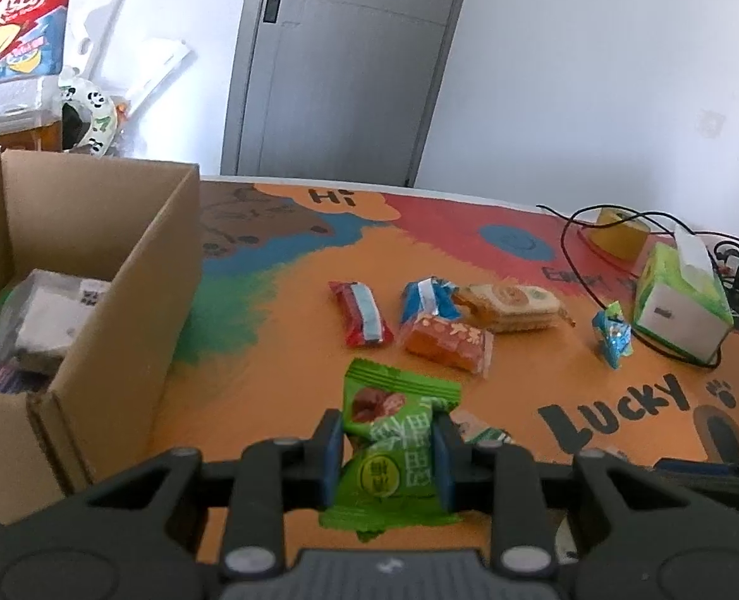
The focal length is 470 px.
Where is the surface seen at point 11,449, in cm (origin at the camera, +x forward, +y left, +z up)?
(9.8, 10.1, -4.1)

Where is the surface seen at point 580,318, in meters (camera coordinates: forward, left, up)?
(0.405, -0.195, -0.017)

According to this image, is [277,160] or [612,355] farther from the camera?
[277,160]

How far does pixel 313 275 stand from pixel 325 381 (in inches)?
4.84

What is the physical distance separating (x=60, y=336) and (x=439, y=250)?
361 millimetres

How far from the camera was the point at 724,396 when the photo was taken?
0.34m

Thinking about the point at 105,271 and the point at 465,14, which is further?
the point at 465,14

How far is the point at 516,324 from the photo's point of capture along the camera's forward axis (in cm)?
35.1

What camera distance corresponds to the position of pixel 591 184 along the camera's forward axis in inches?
43.92

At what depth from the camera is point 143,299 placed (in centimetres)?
17.7

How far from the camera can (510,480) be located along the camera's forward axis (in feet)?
0.28

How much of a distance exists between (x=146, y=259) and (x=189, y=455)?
11.2 centimetres

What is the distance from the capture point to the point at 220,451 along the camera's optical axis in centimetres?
21.7

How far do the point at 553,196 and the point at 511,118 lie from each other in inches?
14.07

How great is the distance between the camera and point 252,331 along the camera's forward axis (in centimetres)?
30.1

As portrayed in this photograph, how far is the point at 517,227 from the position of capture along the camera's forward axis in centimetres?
57.7

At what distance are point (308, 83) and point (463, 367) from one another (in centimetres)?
175.3

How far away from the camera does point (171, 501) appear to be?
0.07 meters

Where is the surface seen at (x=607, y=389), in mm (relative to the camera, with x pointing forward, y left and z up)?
(323, -182, -68)

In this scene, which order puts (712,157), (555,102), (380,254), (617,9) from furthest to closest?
1. (555,102)
2. (617,9)
3. (712,157)
4. (380,254)

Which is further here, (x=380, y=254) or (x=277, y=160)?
(x=277, y=160)

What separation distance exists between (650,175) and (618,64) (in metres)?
0.32

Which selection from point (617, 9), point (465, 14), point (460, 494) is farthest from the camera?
point (465, 14)
